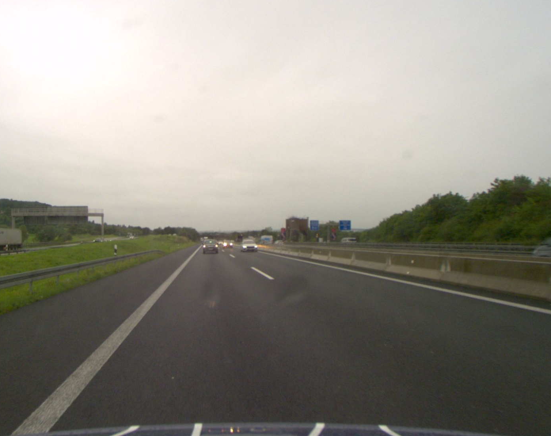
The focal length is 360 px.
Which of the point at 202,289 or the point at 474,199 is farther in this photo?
the point at 474,199

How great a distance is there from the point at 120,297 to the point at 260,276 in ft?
22.1

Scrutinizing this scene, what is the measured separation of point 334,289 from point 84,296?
7835 mm

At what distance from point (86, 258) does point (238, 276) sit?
1508 centimetres

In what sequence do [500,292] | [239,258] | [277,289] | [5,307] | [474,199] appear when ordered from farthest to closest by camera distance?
[474,199]
[239,258]
[277,289]
[500,292]
[5,307]

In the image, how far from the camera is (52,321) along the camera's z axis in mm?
6851

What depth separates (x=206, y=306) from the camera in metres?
8.56

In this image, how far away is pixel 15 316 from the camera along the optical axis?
7453mm

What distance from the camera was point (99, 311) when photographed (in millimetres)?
7951

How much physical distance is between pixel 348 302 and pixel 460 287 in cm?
391

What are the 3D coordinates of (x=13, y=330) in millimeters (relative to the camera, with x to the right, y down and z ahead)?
(-5170, 2196, 6046)

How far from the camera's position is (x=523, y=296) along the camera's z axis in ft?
31.7

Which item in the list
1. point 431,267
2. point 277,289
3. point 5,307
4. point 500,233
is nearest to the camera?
point 5,307

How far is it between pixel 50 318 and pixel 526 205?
2888 inches

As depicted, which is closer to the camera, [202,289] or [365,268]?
[202,289]

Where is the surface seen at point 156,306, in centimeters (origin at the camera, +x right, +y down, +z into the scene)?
(-303, 222, 851)

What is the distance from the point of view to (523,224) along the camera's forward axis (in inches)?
2511

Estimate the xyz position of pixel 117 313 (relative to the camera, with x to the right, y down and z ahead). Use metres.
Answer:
(-3.71, 2.21, 7.70)

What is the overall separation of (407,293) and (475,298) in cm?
150

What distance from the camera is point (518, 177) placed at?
2981 inches

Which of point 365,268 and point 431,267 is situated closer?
point 431,267

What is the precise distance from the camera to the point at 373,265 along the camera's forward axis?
17.2 metres

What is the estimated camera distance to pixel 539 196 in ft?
223
